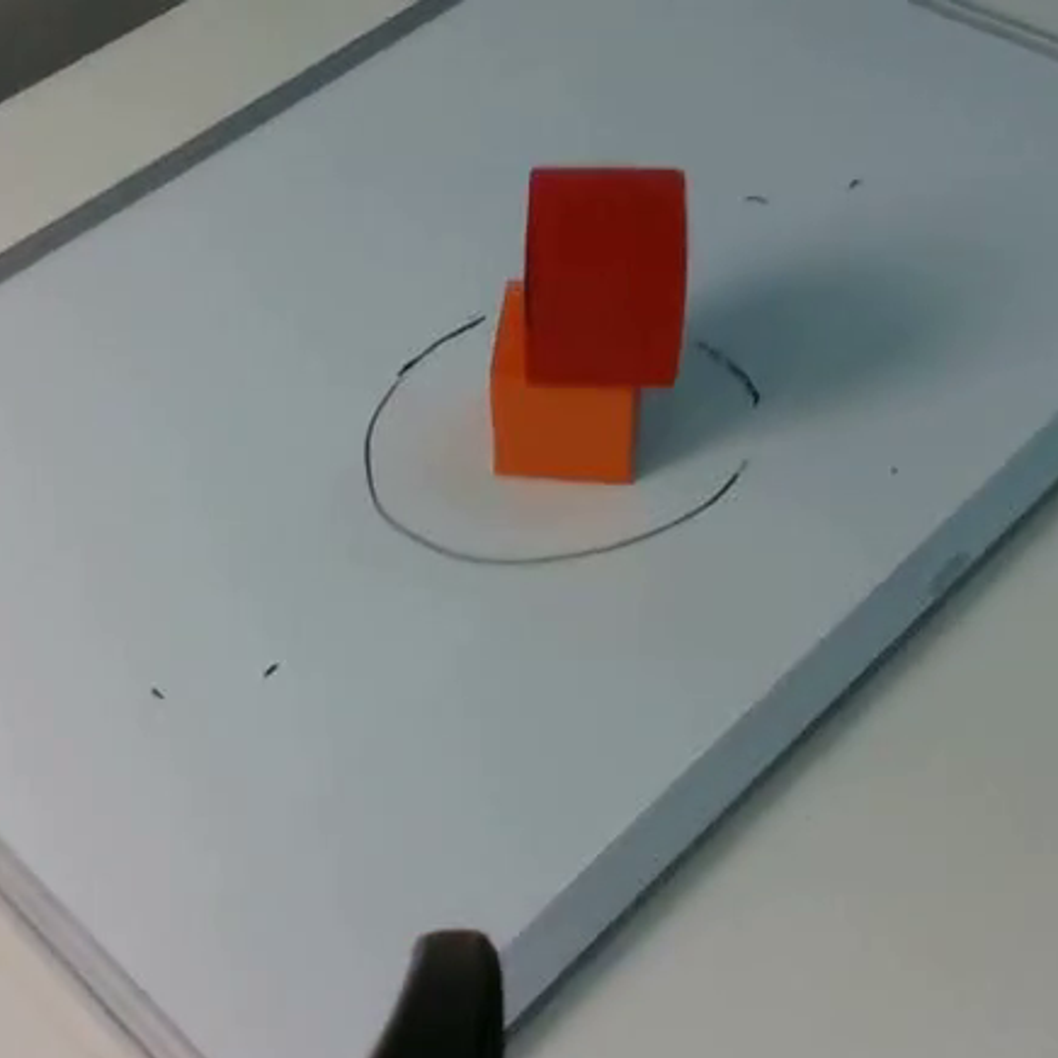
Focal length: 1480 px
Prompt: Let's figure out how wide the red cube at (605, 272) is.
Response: ~5 centimeters.

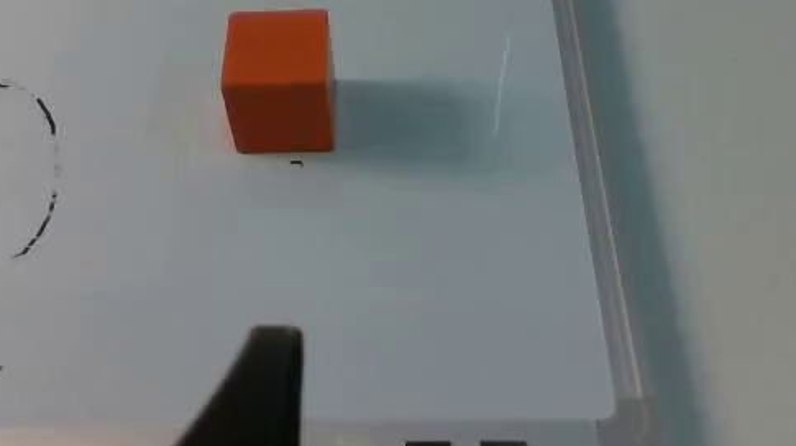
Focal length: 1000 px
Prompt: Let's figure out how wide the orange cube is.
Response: ~5 centimeters.

